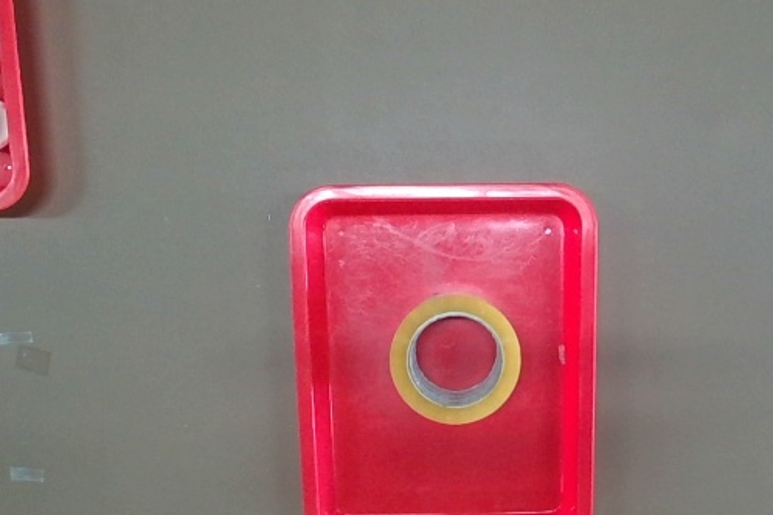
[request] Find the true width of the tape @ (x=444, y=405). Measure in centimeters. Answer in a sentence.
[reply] The tape @ (x=444, y=405) has a width of 10.9cm.
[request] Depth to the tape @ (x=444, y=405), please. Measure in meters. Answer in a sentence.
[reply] The estimated depth of the tape @ (x=444, y=405) from the camera is 0.510m.
